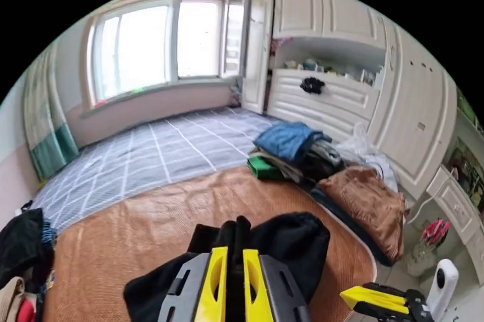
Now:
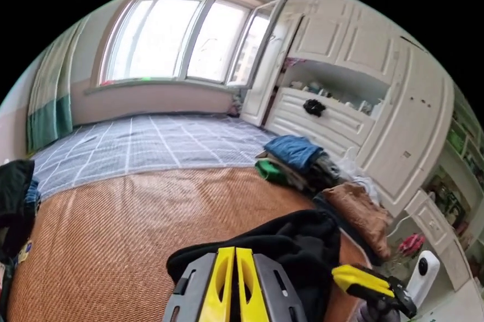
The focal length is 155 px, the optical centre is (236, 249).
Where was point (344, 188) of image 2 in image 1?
[346, 175]
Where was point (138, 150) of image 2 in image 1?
[134, 169]
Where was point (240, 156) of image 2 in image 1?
[234, 154]
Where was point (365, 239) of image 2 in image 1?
[371, 236]
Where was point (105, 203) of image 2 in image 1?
[106, 232]
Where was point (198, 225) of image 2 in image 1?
[176, 244]
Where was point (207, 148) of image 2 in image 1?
[200, 152]
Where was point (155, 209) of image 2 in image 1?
[143, 233]
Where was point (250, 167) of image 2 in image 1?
[242, 166]
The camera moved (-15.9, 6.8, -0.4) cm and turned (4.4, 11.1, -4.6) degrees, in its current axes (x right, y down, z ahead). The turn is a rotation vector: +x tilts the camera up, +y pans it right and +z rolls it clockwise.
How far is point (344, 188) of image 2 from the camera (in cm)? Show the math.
Same point in image 1: (346, 175)
Lens distortion: too large to triangulate
Depth ≈ 63.2 cm
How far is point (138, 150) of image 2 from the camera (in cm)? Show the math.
Same point in image 1: (134, 169)
Lens distortion: too large to triangulate
Depth ≈ 63.7 cm
